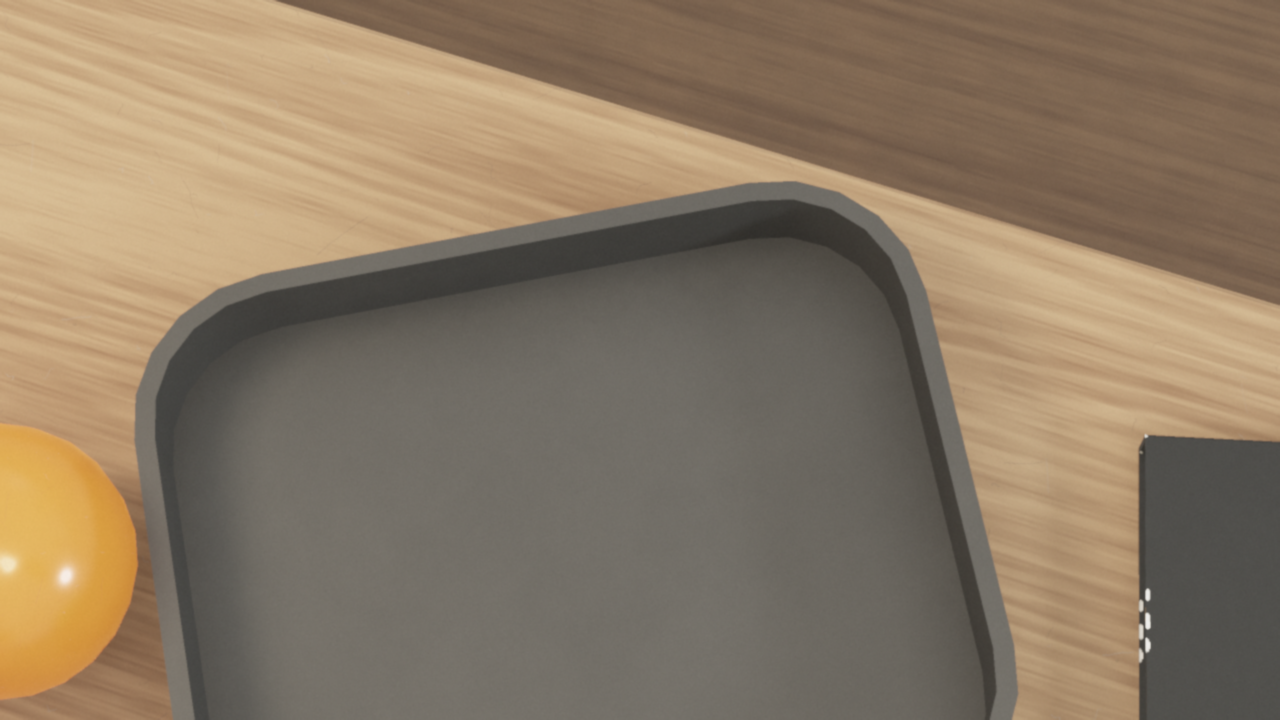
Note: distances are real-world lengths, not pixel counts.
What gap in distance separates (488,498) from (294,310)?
0.080m

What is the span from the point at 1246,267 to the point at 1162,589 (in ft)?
3.430

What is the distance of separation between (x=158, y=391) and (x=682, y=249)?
0.162 metres

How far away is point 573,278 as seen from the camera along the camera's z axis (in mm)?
816

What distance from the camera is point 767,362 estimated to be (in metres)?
0.805

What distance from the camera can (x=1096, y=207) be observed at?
1793 mm

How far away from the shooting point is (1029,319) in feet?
2.663

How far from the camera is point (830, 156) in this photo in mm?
1809

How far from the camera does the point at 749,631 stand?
77.8 cm

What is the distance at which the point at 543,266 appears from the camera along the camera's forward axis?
31.79 inches

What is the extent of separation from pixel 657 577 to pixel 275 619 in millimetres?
111

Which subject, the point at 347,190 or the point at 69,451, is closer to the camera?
the point at 69,451

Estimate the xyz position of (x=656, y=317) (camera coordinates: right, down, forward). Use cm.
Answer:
(0.5, -1.3, 81.1)

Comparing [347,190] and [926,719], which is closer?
[926,719]

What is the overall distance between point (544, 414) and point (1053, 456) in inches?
5.92

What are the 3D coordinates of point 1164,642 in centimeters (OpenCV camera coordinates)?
(14.8, 8.0, 76.4)

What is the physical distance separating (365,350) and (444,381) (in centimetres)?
2.6

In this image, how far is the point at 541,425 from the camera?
2.625ft

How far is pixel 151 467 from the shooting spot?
0.767 meters

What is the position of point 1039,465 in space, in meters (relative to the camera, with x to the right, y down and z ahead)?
(0.117, 0.031, 0.796)
